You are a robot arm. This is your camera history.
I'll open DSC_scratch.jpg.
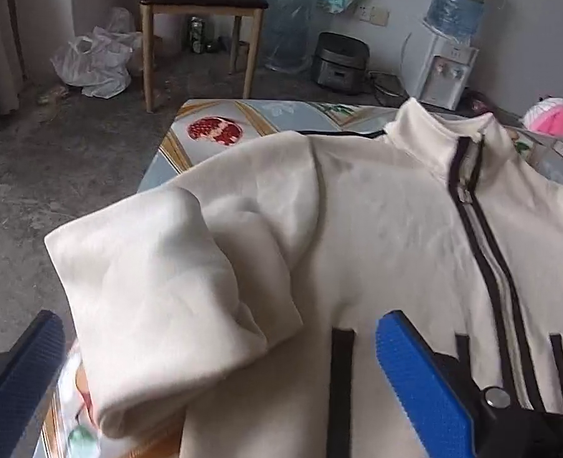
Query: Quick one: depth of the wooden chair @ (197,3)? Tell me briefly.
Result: It's about 39.7 inches away.
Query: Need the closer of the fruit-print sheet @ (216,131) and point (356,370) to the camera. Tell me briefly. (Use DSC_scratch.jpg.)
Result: Point (356,370).
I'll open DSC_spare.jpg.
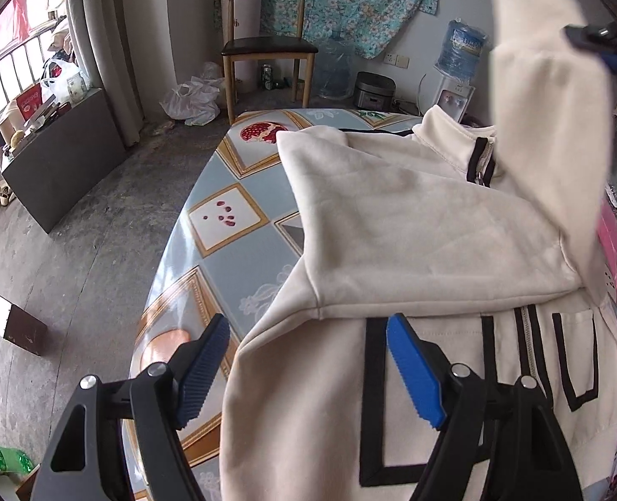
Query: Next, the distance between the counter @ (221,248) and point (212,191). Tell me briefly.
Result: I'd say 3.0 inches.
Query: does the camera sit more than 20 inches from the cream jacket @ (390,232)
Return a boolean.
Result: False
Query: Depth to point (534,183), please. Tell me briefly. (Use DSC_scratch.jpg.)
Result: The depth is 17.5 inches.
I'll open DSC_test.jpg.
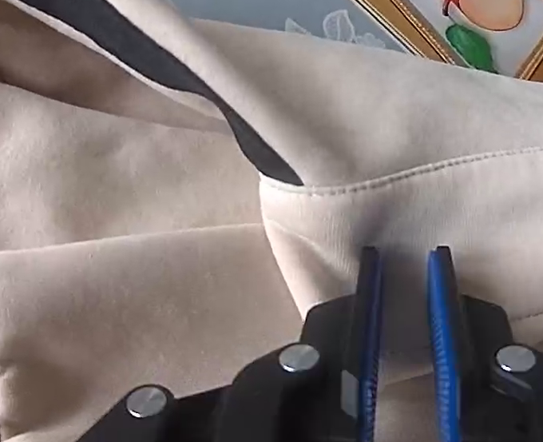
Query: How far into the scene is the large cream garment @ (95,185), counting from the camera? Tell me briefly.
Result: I'd estimate 4.8 inches.
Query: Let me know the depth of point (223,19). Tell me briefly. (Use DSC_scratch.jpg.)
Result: Looks like 61.8 inches.
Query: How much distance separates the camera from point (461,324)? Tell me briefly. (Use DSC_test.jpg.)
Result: Somewhere near 3.4 inches.
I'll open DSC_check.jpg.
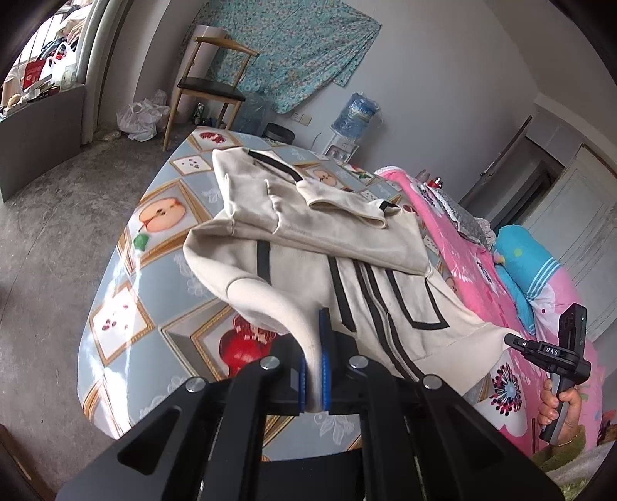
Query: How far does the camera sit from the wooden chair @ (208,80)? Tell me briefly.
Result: Somewhere near 41.7 inches.
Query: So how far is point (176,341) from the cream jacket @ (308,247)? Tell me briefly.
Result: Best guess: 8.3 inches.
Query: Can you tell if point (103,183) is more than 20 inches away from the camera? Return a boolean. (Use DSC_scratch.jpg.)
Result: True
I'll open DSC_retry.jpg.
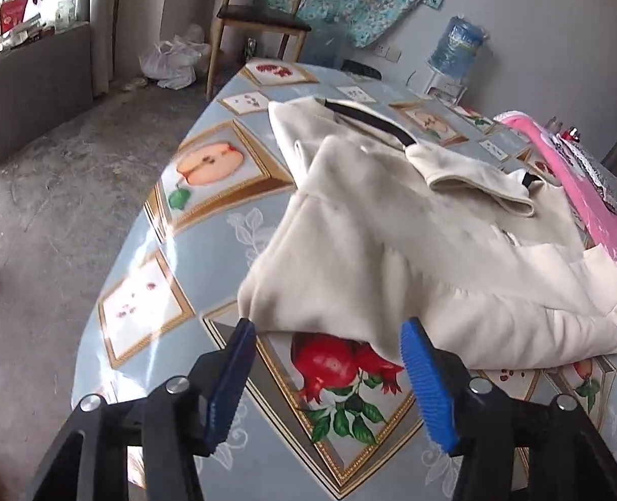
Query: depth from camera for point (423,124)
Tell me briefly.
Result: Looks like 18.9 inches.
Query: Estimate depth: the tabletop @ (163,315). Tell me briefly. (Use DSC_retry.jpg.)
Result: 6.9 inches or so.
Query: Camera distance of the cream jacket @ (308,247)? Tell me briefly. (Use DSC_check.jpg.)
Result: Around 12.9 inches.
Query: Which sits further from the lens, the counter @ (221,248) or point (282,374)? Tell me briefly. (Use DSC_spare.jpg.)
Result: The counter @ (221,248) is the more distant one.
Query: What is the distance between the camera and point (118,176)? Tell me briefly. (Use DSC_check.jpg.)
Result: Maybe 31.3 inches.
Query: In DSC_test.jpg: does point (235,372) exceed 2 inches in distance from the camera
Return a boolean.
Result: True
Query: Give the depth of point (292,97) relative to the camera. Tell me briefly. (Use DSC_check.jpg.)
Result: The depth is 62.2 inches.
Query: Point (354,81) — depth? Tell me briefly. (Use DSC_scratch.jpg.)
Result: About 60.1 inches from the camera.
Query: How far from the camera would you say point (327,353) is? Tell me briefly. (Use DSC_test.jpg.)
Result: I'd estimate 3.4 inches.
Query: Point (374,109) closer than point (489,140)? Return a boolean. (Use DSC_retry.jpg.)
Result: True
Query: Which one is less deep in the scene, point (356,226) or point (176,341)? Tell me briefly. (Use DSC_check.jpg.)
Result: It looks like point (176,341) is nearer.
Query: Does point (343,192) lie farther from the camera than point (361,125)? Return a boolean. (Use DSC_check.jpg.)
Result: False
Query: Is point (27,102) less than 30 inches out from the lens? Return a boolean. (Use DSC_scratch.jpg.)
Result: False
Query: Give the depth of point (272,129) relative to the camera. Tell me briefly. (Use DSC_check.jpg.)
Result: About 61.2 inches.
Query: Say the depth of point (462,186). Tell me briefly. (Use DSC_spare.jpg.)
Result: 10.5 inches, roughly.
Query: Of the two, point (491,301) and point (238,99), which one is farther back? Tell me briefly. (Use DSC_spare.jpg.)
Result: That would be point (238,99).
